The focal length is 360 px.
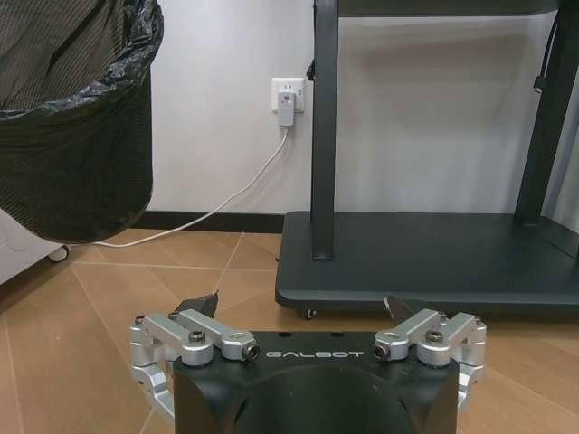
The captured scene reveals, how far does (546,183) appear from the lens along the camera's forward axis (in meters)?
0.833

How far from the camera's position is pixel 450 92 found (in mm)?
895

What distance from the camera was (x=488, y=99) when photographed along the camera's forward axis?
892 mm

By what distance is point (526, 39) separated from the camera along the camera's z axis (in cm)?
84.1

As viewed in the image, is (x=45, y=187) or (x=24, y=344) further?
(x=24, y=344)

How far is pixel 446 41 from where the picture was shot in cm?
85.6

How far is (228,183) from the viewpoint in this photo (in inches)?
40.55

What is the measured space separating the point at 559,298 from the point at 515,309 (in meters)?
0.075

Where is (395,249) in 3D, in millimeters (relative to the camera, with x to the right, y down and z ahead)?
(235, 62, 755)

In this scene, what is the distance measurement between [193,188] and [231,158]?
0.492 ft

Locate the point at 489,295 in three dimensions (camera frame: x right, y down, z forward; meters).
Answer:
(0.343, 0.126, 0.592)

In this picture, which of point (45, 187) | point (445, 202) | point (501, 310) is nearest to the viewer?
point (45, 187)

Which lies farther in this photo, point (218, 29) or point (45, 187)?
point (218, 29)

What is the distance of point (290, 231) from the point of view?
0.841 meters

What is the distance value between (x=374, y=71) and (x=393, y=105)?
0.317ft

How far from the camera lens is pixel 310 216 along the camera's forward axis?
924 millimetres

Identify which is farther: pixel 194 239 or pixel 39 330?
pixel 194 239

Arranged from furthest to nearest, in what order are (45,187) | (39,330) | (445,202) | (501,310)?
1. (445,202)
2. (39,330)
3. (501,310)
4. (45,187)

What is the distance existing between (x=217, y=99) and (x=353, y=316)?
2.163 feet

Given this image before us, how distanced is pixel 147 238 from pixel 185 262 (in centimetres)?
20.8

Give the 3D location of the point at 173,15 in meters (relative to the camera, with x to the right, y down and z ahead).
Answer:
(-0.285, -0.519, 0.891)

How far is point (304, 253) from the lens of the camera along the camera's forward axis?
2.412 ft

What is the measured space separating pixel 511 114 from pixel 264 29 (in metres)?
0.665
